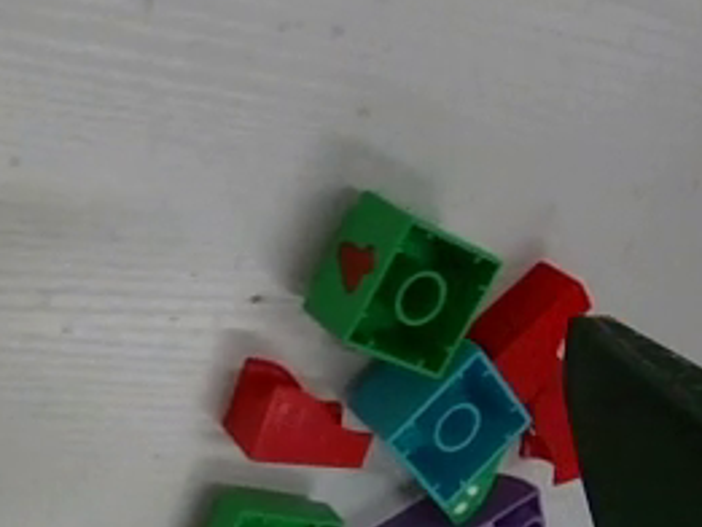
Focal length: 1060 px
**Question:** Would the green square brick at x=399, y=289 be too wide to fit between fingers spread 17 millimeters apart?
**Answer:** yep

**Question:** When the small red lego at x=286, y=426 is moved to the green square brick at x=399, y=289, does it go right or left in the photo?
**Answer:** right

**Question:** Which direction on screen, down or up, brings the green square brick at x=399, y=289 to the small red lego at x=286, y=426?
**Answer:** down

